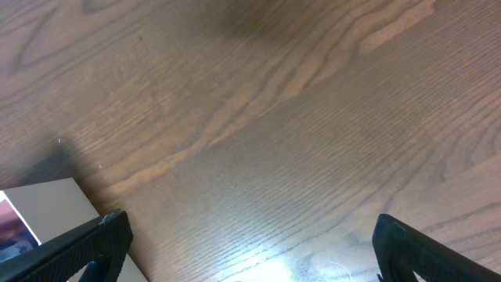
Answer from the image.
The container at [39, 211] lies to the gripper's left.
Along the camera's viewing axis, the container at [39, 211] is 279 mm out.
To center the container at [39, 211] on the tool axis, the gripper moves 232 mm left and 117 mm down.
